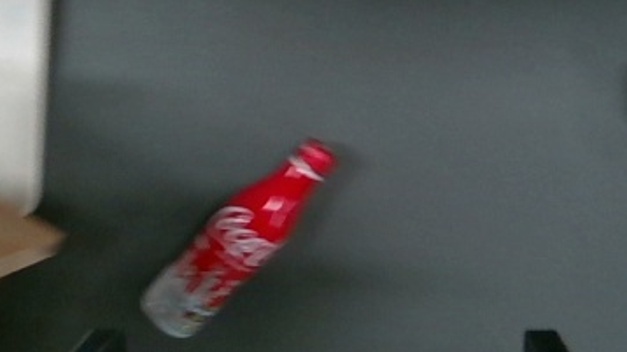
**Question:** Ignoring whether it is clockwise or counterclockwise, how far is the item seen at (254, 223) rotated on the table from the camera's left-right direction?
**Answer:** 47 deg

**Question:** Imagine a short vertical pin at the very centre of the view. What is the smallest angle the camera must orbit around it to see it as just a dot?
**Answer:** 13 deg

